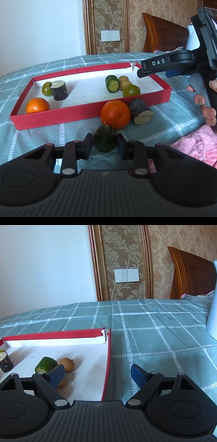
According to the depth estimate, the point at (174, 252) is 721 mm from the camera.
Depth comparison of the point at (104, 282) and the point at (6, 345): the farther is the point at (104, 282).
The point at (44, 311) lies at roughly 535 mm from the camera.
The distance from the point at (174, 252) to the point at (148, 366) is 971 mm.
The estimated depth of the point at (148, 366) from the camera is 205 mm.
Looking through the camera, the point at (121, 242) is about 628 mm away.
